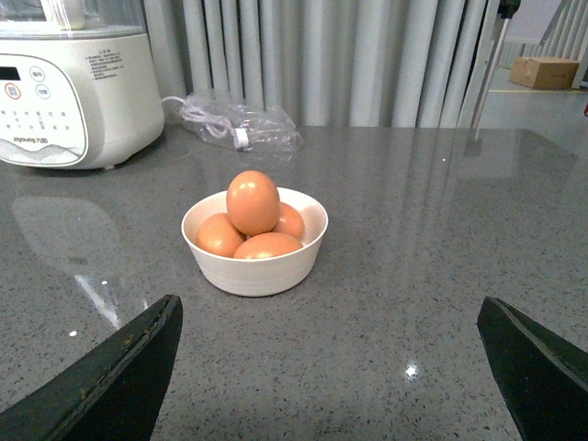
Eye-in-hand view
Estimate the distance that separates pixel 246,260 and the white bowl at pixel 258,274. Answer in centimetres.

About 1.7 cm.

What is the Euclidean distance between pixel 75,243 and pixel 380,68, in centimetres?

About 55.6 cm.

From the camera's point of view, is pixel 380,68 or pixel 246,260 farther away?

Pixel 380,68.

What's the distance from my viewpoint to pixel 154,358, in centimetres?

About 8.4 cm.

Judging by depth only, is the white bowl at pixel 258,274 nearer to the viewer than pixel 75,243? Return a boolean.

True

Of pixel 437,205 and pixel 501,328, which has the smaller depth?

Pixel 501,328.

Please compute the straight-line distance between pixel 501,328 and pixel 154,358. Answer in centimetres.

About 8.4 cm.

